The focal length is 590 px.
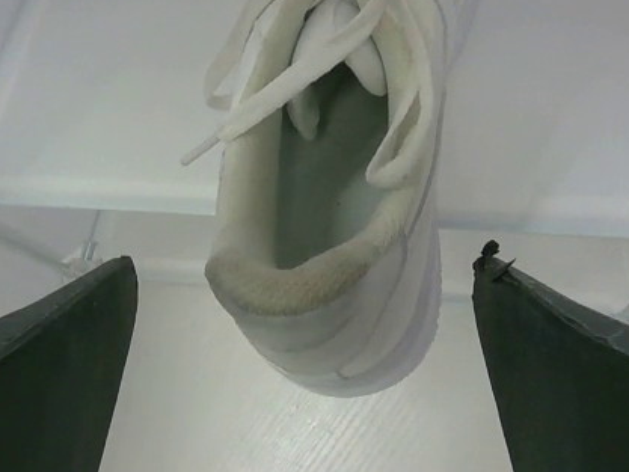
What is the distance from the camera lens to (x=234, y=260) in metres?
0.155

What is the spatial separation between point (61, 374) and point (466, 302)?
31.9 centimetres

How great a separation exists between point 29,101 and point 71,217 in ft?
0.401

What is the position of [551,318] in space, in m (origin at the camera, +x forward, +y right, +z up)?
(0.104, 0.041, -0.014)

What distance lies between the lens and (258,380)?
1.350ft

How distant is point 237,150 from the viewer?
18.4 cm

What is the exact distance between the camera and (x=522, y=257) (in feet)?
1.252

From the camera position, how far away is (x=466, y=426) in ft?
1.214

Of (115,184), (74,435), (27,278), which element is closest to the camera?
(74,435)

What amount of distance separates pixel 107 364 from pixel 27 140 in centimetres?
24.4

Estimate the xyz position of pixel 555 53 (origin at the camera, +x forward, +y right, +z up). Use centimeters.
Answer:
(26.5, 11.1, 8.4)

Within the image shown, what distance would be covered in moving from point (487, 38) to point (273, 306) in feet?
0.642

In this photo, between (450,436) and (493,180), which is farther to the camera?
(450,436)

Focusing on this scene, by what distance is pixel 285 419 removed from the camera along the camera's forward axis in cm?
40.0

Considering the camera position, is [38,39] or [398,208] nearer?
[398,208]

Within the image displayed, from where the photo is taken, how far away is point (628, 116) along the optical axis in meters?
0.247

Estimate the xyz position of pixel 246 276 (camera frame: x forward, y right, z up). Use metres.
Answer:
(0.149, -0.017, -0.010)

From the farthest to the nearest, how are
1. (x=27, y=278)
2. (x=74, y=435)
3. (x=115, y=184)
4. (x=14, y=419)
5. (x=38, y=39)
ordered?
1. (x=27, y=278)
2. (x=38, y=39)
3. (x=115, y=184)
4. (x=74, y=435)
5. (x=14, y=419)

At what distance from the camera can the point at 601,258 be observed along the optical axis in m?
0.369

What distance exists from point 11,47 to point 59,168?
10.6 cm

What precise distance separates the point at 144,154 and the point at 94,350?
0.197 m

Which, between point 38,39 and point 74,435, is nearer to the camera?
point 74,435

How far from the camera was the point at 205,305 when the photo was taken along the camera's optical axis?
439 mm
